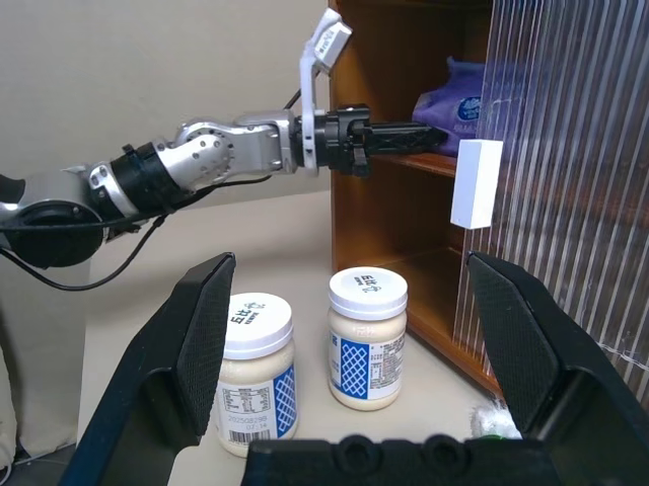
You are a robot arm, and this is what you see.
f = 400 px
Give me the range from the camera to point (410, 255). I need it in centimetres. Depth: 49.6 cm.
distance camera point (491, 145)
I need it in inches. Maybe 9.9 in.
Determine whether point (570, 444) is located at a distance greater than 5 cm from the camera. Yes
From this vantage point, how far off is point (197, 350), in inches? 3.0 in, roughly.
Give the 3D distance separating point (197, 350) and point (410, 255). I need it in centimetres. 44.0 cm or so.
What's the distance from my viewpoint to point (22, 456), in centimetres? Close to 103.5 cm.
